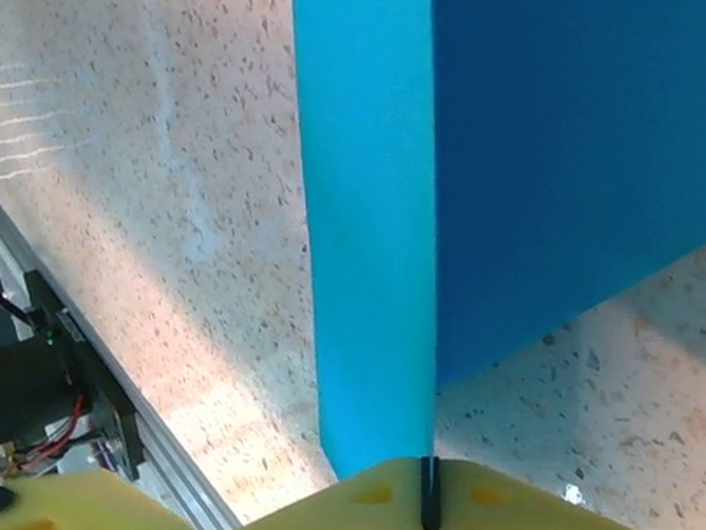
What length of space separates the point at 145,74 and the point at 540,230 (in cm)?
20.3

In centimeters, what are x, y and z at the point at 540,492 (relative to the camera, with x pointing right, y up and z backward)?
(2.1, -2.6, -7.7)

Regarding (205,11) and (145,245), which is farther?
(145,245)

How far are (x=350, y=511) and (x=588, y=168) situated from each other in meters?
0.045

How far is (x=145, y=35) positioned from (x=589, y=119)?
198 millimetres

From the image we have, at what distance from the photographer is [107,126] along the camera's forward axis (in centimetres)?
30.0

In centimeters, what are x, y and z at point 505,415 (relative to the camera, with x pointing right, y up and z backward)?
(3.2, -3.1, -14.1)

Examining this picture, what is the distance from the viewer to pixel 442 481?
0.267ft

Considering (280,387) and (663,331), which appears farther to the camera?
(280,387)

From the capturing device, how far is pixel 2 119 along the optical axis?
490 mm

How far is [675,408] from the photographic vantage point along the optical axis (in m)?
0.105

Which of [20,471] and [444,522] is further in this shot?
[20,471]

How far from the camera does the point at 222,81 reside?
0.198 metres

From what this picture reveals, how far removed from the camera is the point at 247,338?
246 millimetres

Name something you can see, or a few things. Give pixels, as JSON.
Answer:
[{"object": "sheet", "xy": [561, 44]}]

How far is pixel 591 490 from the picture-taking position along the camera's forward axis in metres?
0.127

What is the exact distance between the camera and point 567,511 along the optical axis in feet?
0.236

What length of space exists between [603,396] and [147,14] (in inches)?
7.41
